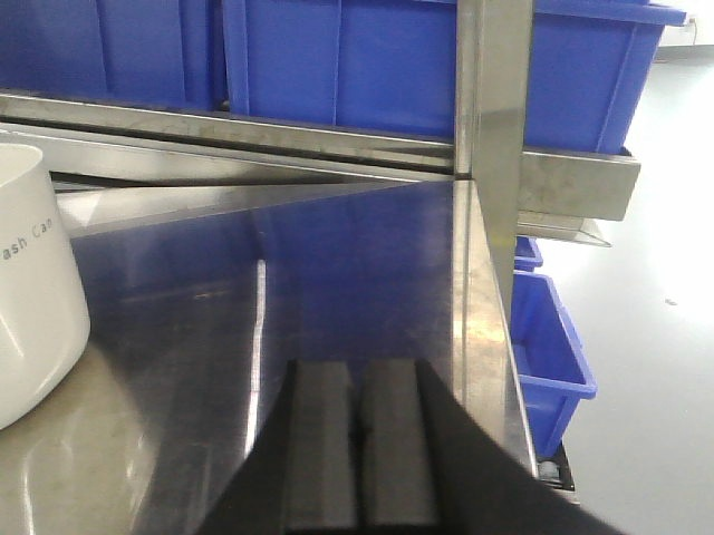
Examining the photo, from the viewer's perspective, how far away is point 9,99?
588 millimetres

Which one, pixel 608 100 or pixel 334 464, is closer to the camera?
pixel 334 464

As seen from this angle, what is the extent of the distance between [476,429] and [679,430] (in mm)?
1304

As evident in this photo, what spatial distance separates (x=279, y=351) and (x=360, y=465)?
0.767 feet

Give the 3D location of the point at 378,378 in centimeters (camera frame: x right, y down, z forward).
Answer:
(0.4, 2.5, 10.4)

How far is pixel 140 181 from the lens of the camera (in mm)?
576

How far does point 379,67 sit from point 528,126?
16.4 cm

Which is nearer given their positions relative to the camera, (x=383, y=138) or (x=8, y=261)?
(x=8, y=261)

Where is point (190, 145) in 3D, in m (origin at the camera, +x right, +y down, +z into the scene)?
(-0.172, -0.108, 0.576)

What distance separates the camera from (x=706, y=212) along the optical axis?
2028 millimetres

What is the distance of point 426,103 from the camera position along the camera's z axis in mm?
570

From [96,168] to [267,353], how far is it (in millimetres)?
371

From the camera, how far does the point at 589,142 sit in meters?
0.567

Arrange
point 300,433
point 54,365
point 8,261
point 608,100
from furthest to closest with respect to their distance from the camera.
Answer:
point 608,100
point 54,365
point 8,261
point 300,433

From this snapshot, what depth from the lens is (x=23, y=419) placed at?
0.910 ft

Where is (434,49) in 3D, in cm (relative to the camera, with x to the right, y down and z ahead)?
(7.8, -19.6, 54.3)

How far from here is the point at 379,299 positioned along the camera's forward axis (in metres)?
0.356

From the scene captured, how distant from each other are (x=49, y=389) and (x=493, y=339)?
239 millimetres

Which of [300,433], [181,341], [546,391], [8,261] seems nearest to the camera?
[300,433]

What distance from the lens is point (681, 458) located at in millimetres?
1096

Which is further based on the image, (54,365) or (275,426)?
(54,365)

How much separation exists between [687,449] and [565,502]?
4.215 feet

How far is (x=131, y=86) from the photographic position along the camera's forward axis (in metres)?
0.657
